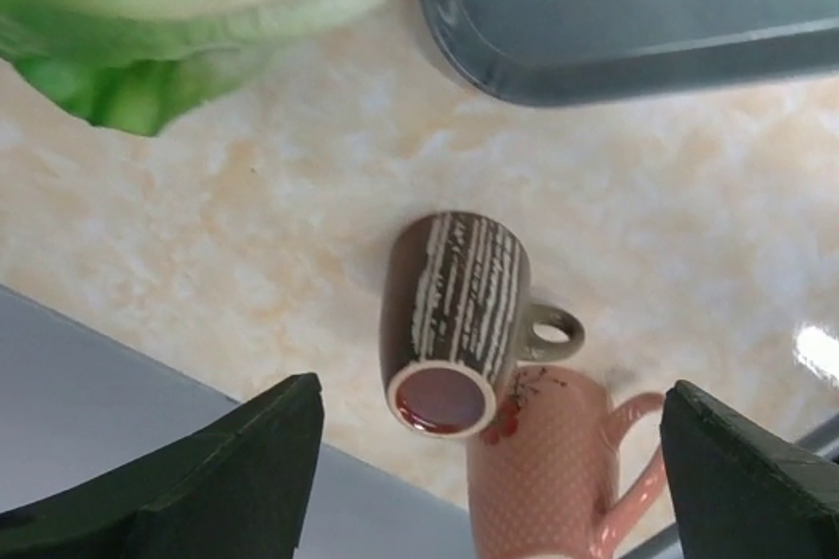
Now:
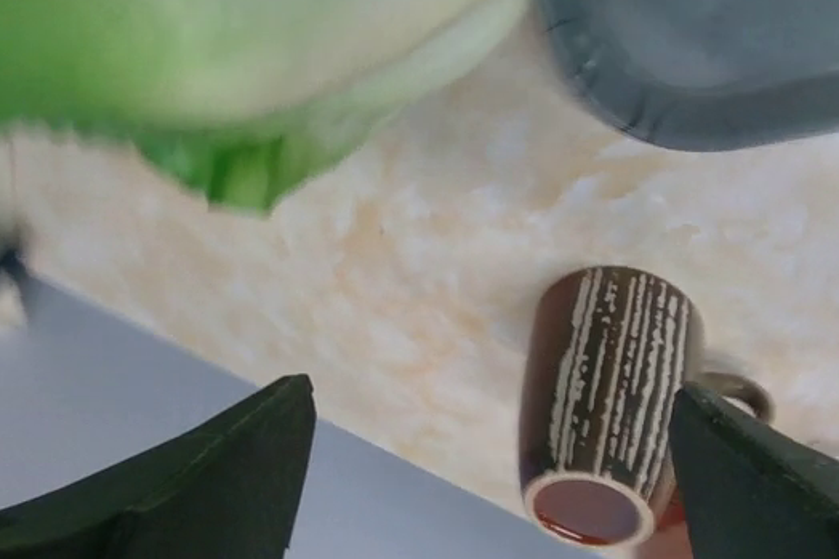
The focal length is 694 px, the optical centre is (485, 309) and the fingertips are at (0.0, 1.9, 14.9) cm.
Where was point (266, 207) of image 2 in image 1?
[152, 133]
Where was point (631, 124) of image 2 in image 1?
[483, 81]
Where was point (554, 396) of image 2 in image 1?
[415, 305]
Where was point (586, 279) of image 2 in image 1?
[438, 220]
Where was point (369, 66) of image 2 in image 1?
out of view
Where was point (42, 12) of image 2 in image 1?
out of view
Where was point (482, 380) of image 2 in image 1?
[336, 321]
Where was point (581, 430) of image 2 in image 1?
[438, 329]
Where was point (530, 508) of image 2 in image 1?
[392, 400]
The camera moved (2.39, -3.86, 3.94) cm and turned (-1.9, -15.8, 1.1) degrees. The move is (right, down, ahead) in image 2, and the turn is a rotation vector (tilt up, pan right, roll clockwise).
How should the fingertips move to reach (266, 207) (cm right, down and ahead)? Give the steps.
Match in image 1: (152, 133)
Lens distortion: small
With the camera's turn undone = (152, 133) rotated by (1.9, 15.8, -1.1) degrees = (360, 129)
Parallax in x = 360 − 266 = 94 px
Pixels from centre = 360 − 485 = -125 px
Depth = (focal length × move right − pixels from centre × move ahead) ÷ parallax = (694 × 2.39 − (-125) × 3.94) ÷ 94 = (1658.66 − (-492.5)) ÷ 94 = 2151.16 ÷ 94 = 22.9 cm
Right of the camera = (x − centre x) × depth ÷ focal length = (266 − 485) × 22.9 ÷ 694 = -7.2 cm
Down from the camera = (y − centre y) × depth ÷ focal length = (207 − 309) × 22.9 ÷ 694 = -3.4 cm
Offset = (right, down, depth) − fingertips = (-7.2, -3.4, 22.9) − (0.0, 1.9, 14.9) = (-7.2, -5.3, 8.0) cm
Between the fingers? no
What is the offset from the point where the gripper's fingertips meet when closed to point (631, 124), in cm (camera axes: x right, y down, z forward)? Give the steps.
Match in image 1: (483, 81)
Lens distortion: small
With the camera's turn undone = (483, 81) rotated by (1.9, 15.8, -1.1) degrees = (675, 44)
Parallax in y = 44 − 124 = -80 px
Pixels from centre = 44 − 309 = -265 px
Depth = (focal length × move down − pixels from centre × move ahead) ÷ parallax = (694 × (-3.86) − (-265) × 3.94) ÷ (-80) = (-2678.84 − (-1044.1)) ÷ (-80) = -1634.74 ÷ (-80) = 20.4 cm
Right of the camera = (x − centre x) × depth ÷ focal length = (631 − 485) × 20.4 ÷ 694 = 4.3 cm
Down from the camera = (y − centre y) × depth ÷ focal length = (124 − 309) × 20.4 ÷ 694 = -5.4 cm
Offset = (right, down, depth) − fingertips = (4.3, -5.4, 20.4) − (0.0, 1.9, 14.9) = (4.3, -7.3, 5.5) cm
Between the fingers? no
